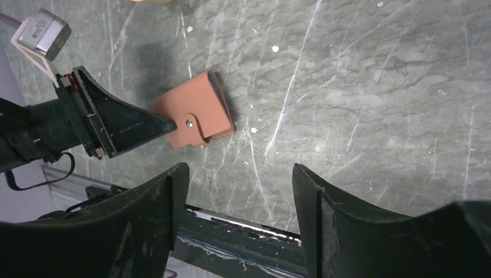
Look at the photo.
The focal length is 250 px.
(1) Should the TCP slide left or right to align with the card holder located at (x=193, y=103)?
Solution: For the card holder, it's left.
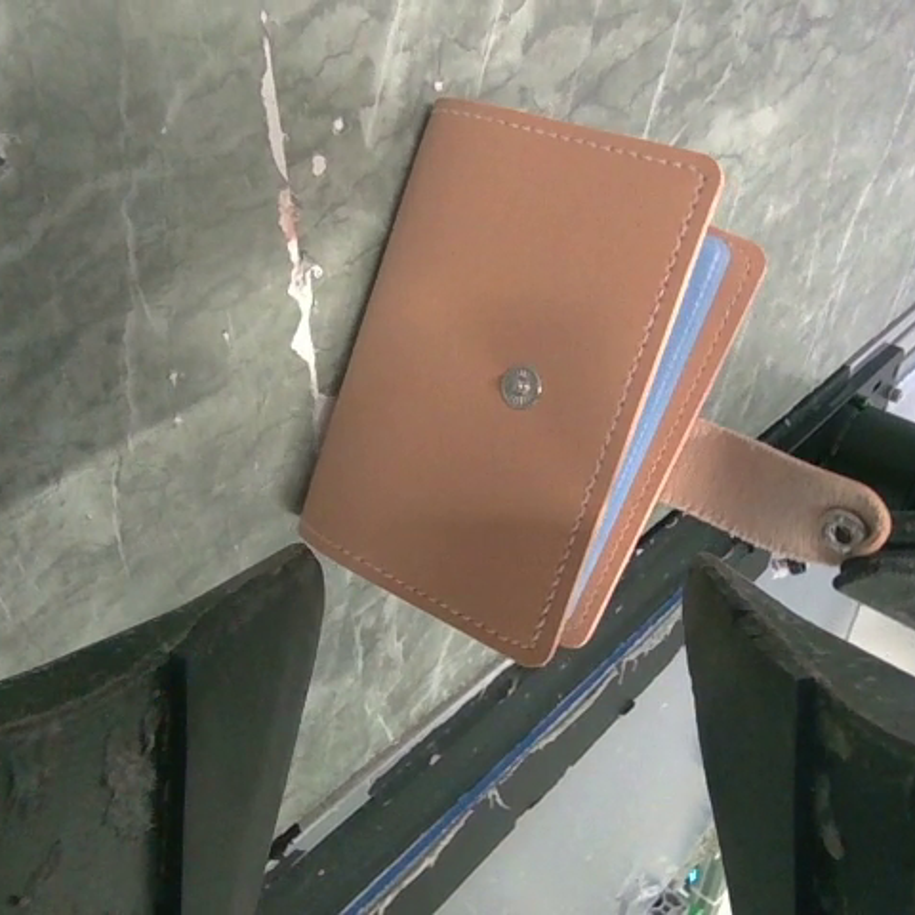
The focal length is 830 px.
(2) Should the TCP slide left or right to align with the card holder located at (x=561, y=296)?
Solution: For the card holder, it's right.
